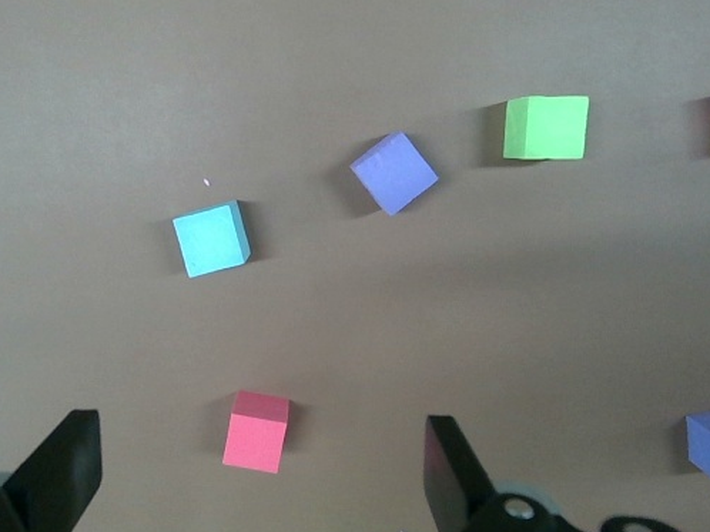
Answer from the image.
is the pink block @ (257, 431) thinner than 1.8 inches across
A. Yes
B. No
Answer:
B.
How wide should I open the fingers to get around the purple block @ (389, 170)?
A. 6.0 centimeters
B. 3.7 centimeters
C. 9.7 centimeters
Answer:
A.
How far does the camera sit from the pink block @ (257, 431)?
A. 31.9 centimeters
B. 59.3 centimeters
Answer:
B.
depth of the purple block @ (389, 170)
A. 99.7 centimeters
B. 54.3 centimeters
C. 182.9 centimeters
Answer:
B.
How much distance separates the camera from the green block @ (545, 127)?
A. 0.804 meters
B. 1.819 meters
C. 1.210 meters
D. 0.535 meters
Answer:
D.
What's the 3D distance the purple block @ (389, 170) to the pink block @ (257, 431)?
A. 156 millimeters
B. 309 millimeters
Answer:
B.
